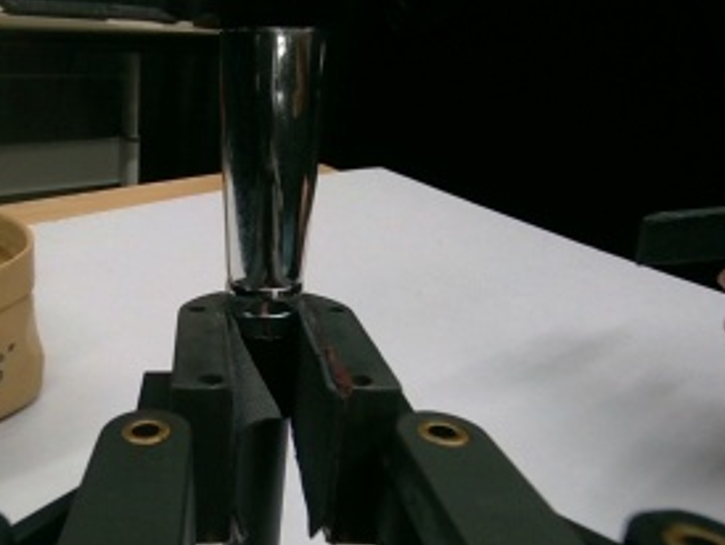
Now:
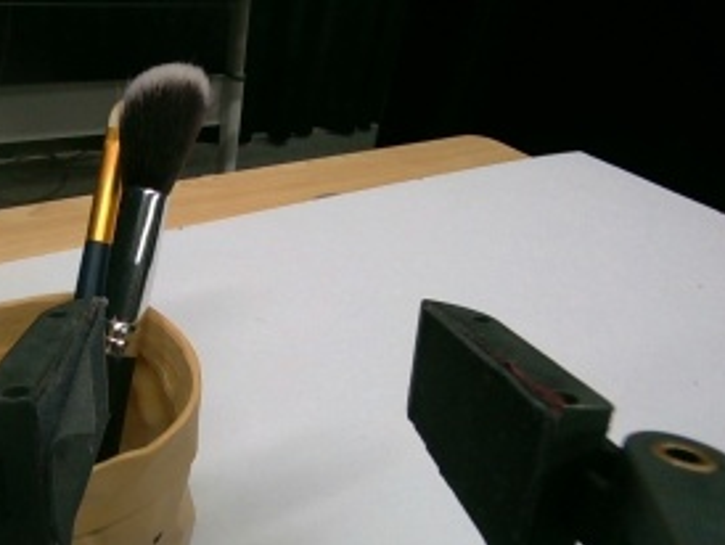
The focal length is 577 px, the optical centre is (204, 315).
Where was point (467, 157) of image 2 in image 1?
hidden
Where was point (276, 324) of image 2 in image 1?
[123, 273]
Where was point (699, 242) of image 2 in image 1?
[449, 218]
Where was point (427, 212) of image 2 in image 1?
hidden
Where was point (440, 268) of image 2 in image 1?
hidden
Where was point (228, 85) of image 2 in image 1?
[125, 146]
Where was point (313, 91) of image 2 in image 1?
[206, 152]
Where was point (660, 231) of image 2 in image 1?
[424, 213]
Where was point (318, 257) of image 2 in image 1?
[161, 235]
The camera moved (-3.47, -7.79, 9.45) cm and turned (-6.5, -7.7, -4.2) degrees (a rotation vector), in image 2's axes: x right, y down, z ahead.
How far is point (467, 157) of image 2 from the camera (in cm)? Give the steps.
In image 1: hidden, so can't triangulate
Depth ≈ 53.8 cm
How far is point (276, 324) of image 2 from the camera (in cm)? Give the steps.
In image 1: (123, 273)
Lens distortion: small
Corrected for the turn = (123, 273) rotated by (6.5, 7.7, 4.2) degrees = (206, 204)
Disparity in y = 204 − 324 = -120 px
Pixels from centre = 204 − 315 = -111 px
Depth = (focal length × move down − pixels from centre × move ahead) / disparity = (577 × (-7.79) − (-111) × 9.45) / (-120) = (-4494.83 − (-1048.95)) / (-120) = -3445.88 / (-120) = 28.7 cm
